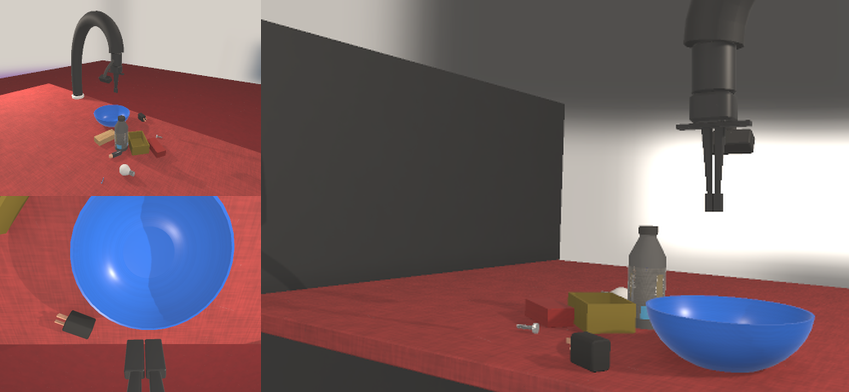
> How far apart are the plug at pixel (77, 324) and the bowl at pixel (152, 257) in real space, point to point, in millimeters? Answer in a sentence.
The Euclidean distance from the plug at pixel (77, 324) to the bowl at pixel (152, 257) measures 165 mm.
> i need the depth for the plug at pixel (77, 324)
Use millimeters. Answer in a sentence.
Along the camera's viewing axis, the plug at pixel (77, 324) is 285 mm out.
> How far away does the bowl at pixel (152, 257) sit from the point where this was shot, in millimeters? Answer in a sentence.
From the lens, the bowl at pixel (152, 257) is about 260 mm away.
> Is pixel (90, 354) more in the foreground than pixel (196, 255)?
no
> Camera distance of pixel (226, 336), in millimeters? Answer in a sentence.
The estimated depth of pixel (226, 336) from the camera is 335 mm.
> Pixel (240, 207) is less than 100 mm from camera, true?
no
